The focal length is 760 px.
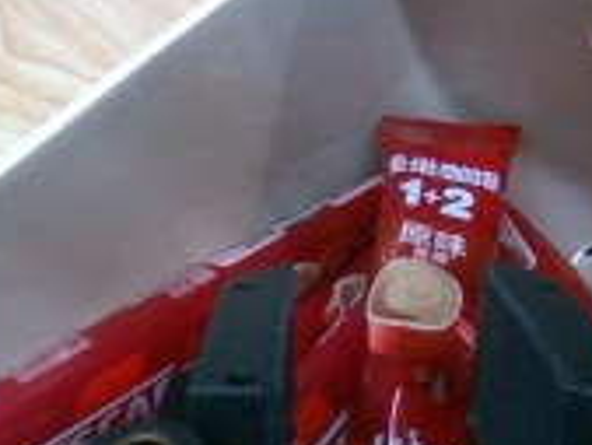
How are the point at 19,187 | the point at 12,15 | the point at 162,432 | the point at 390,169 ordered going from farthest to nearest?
the point at 12,15
the point at 390,169
the point at 19,187
the point at 162,432

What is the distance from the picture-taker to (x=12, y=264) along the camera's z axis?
99 millimetres

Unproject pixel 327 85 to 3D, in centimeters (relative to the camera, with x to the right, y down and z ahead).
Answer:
(0.6, -2.4, 13.6)

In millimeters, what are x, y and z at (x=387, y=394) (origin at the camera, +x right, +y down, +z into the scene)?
(11, 20, 88)

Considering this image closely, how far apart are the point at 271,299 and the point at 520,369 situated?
2.9 cm

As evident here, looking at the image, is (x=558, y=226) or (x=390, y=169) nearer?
(x=390, y=169)

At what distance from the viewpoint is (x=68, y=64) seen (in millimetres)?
268

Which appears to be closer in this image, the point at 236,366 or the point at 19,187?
the point at 236,366

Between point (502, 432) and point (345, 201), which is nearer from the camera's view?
point (502, 432)

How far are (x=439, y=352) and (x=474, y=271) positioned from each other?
1.8 centimetres

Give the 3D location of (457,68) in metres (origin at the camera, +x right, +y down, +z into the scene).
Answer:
(0.032, -0.030, 0.152)

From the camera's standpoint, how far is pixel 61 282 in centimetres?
10.7

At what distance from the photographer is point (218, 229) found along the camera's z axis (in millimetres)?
124

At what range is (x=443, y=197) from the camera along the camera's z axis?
12.2 centimetres

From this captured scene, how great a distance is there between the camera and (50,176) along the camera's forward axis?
98 mm

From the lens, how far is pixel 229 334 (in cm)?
8.1

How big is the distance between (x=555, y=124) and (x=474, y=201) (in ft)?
0.12

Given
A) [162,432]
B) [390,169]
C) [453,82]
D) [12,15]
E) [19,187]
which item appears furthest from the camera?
[12,15]

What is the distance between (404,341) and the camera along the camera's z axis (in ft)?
0.31

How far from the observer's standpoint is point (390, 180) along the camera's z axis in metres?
0.13

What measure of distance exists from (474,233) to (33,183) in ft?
0.20
